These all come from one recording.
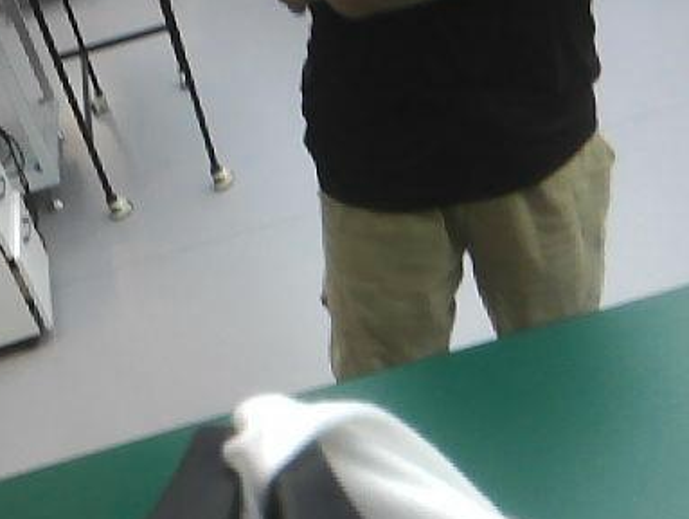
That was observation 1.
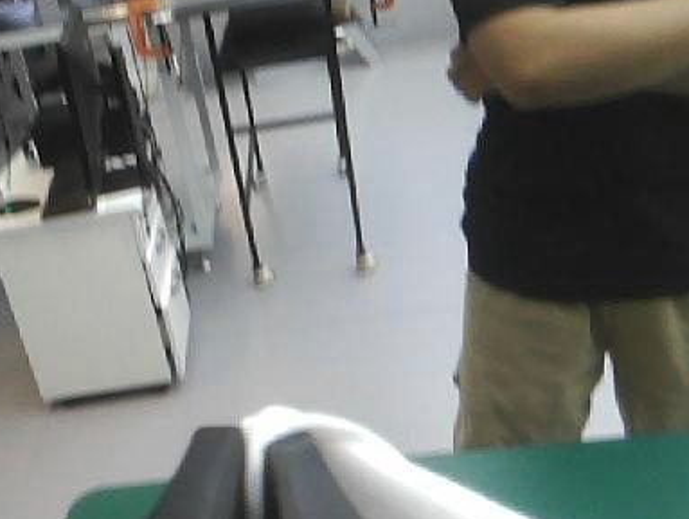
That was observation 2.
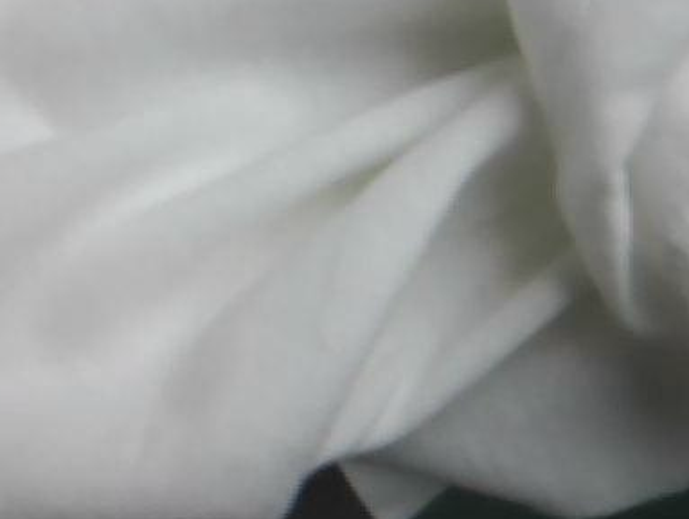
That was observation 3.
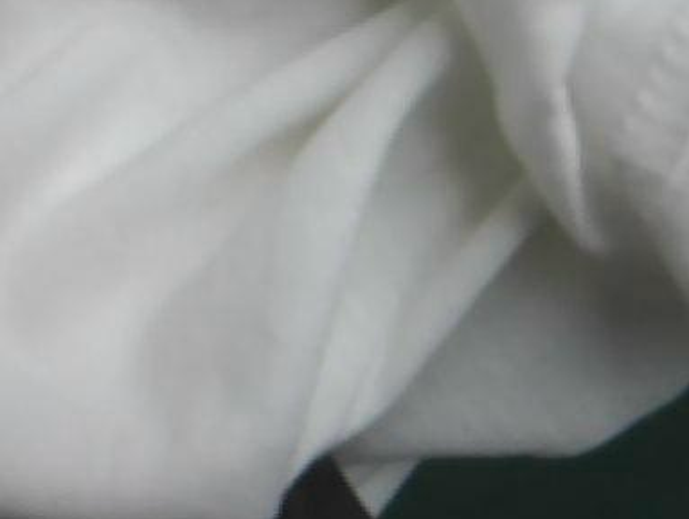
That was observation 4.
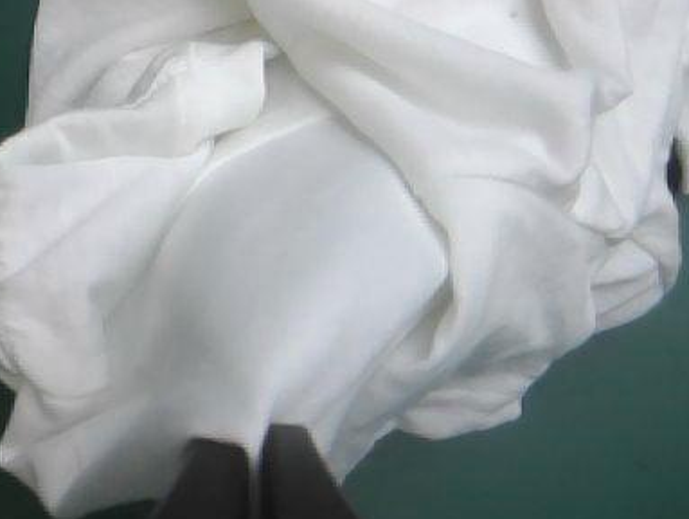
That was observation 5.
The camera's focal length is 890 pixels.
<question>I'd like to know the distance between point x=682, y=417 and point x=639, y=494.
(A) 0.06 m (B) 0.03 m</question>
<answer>B</answer>
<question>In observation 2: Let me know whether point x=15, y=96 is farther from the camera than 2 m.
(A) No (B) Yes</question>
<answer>B</answer>
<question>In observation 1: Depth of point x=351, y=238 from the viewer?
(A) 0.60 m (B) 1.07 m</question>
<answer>B</answer>
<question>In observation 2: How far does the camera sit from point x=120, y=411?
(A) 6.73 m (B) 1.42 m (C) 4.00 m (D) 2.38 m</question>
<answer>D</answer>
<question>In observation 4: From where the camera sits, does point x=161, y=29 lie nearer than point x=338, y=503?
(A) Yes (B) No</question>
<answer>B</answer>
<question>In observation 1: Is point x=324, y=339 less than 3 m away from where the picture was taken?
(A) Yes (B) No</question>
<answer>A</answer>
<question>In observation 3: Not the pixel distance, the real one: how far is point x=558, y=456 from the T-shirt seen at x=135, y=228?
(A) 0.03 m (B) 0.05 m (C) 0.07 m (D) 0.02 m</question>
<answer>C</answer>
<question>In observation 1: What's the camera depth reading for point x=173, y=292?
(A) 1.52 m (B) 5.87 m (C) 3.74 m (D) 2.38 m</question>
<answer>D</answer>
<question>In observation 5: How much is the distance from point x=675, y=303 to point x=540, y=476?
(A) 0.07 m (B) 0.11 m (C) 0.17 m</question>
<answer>A</answer>
